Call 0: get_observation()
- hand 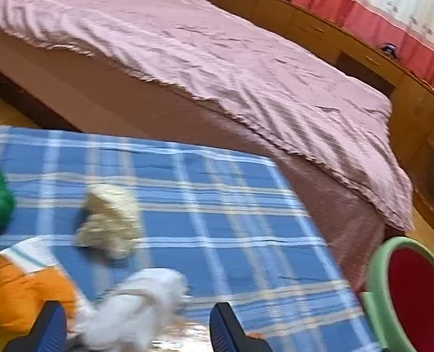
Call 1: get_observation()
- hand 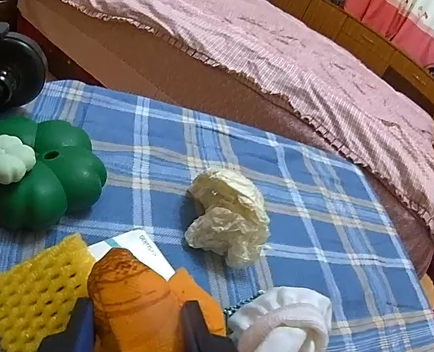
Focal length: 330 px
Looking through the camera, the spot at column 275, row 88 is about 33 in away.
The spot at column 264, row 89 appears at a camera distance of 33 in.
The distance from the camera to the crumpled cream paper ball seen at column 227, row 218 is 8 in.
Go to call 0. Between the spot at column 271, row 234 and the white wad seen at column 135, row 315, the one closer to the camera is the white wad seen at column 135, row 315.
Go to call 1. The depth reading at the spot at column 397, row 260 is 13 in.
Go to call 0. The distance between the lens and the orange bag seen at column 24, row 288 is 6 in.
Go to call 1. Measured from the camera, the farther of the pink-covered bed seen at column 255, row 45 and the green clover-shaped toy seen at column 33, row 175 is the pink-covered bed.
